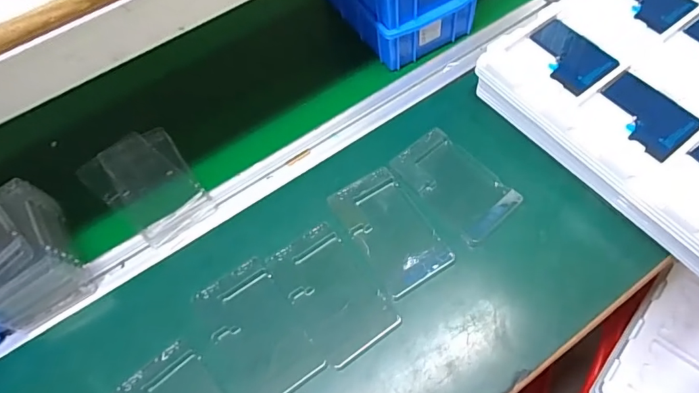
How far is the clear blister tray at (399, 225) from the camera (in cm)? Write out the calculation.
Edge pixels: (358, 179), (425, 281)
True size ≈ 12.2 cm
Size in the image = √((425 − 358)² + (281 − 179)²) = 122 px
Focal length ≈ 450 px
Distance from the camera = focal length × true size ÷ size in the image = 450 × 12.2 ÷ 122 = 45.0 cm
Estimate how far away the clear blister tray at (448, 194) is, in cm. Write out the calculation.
Edge pixels: (404, 150), (498, 227)
True size ≈ 12.6 cm
Size in the image = √((498 − 404)² + (227 − 150)²) = 122 px
Distance from the camera = focal length × true size ÷ size in the image = 450 × 12.6 ÷ 122 = 46.5 cm
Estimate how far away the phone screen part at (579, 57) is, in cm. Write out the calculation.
Edge pixels: (532, 32), (599, 81)
True size ≈ 8.8 cm
Size in the image = √((599 − 532)² + (81 − 32)²) = 83 px
Distance from the camera = focal length × true size ÷ size in the image = 450 × 8.8 ÷ 83 = 47.7 cm
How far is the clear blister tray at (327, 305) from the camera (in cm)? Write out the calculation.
Edge pixels: (297, 239), (369, 348)
True size ≈ 12.2 cm
Size in the image = √((369 − 297)² + (348 − 239)²) = 131 px
Distance from the camera = focal length × true size ÷ size in the image = 450 × 12.2 ÷ 131 = 41.9 cm
